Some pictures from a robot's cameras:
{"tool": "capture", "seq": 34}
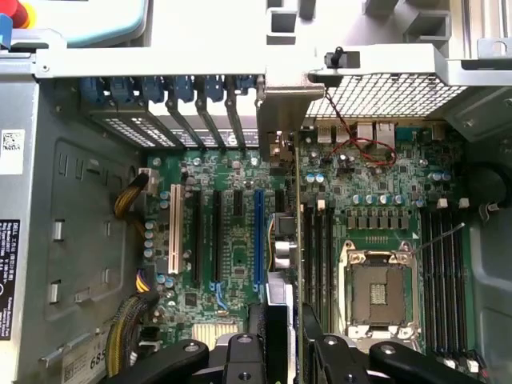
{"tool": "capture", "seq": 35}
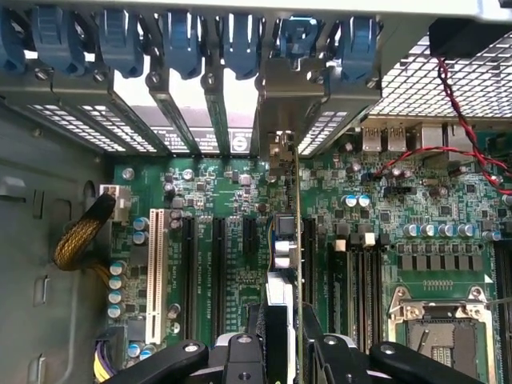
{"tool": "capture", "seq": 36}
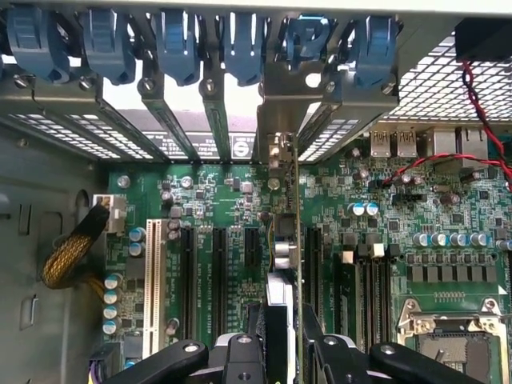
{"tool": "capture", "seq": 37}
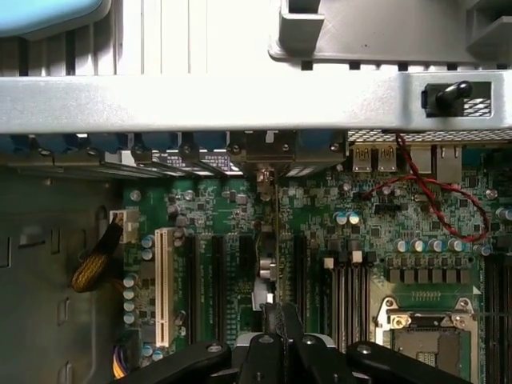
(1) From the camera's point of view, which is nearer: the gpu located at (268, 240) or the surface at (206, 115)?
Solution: surface at (206, 115)
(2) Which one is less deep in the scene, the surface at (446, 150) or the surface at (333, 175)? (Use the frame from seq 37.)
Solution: surface at (446, 150)
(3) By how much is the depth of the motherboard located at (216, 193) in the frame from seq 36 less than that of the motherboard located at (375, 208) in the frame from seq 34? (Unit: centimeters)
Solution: 10.0
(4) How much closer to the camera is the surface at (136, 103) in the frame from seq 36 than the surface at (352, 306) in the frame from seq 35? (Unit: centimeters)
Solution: 10.2
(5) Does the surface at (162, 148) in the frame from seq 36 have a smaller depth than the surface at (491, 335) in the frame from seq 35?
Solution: Yes.
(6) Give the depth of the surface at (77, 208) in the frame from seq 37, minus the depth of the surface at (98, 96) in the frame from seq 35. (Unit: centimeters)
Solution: 8.1
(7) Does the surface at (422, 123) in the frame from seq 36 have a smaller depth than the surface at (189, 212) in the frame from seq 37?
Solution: Yes.
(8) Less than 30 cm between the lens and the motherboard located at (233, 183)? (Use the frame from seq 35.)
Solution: Yes.
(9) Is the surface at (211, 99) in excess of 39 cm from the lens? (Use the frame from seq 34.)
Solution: No.
